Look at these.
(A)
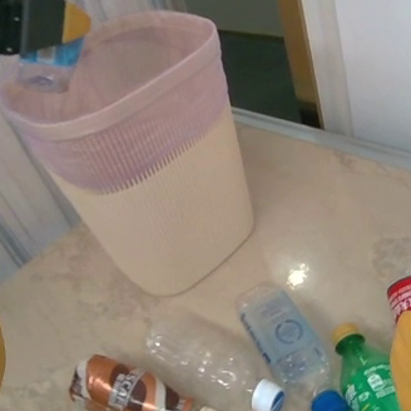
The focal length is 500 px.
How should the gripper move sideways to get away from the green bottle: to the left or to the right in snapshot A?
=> left
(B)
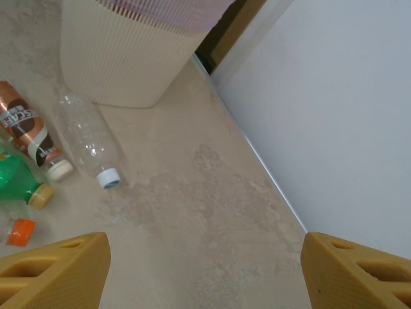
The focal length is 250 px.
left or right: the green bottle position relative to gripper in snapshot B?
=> left
